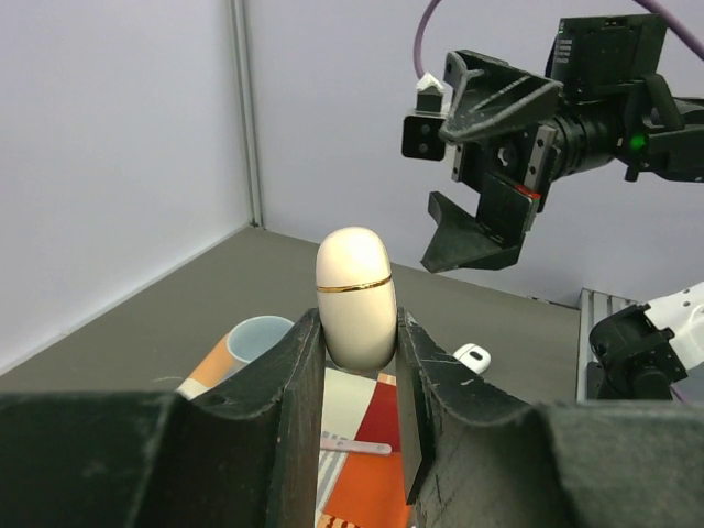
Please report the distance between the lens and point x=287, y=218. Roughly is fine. 101 cm
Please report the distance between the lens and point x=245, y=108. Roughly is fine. 91 cm
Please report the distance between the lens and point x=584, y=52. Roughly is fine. 31 cm
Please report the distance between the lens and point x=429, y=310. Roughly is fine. 73 cm
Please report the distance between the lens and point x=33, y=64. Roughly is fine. 55 cm
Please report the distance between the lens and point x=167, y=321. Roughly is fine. 68 cm
